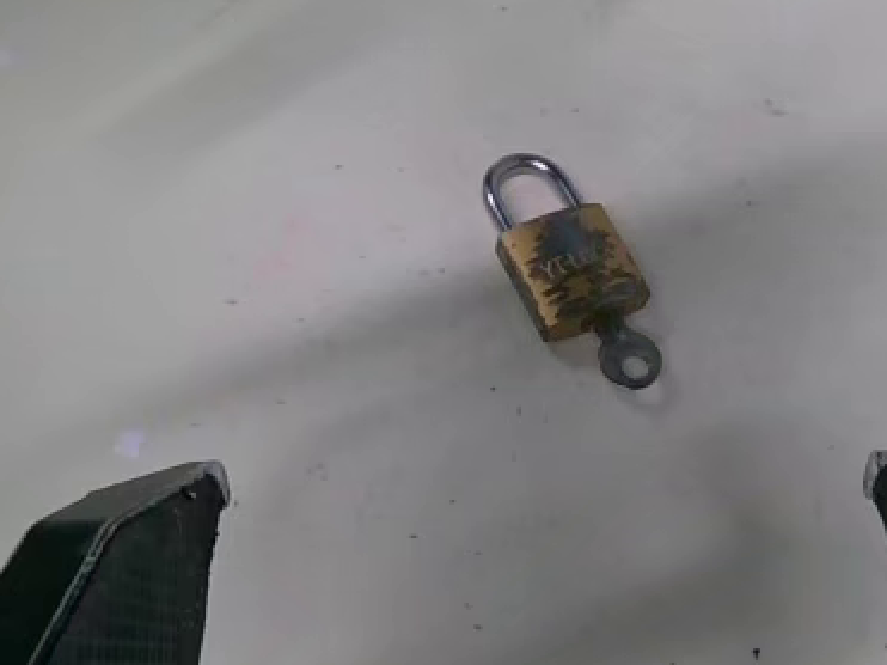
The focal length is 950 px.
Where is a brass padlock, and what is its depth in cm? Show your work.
Position in the image: (570, 266)
Opposite edges: (522, 301), (625, 244)
Span in the image = sqrt((625 - 522)**2 + (301 - 244)**2) = 118 px
Physical span ~ 2.1 cm
Depth = focal length * physical span / span in the image = 950 * 2.1 / 118 = 16.9 cm
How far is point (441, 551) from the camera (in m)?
0.159
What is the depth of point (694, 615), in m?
0.156
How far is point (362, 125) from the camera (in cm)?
19.1
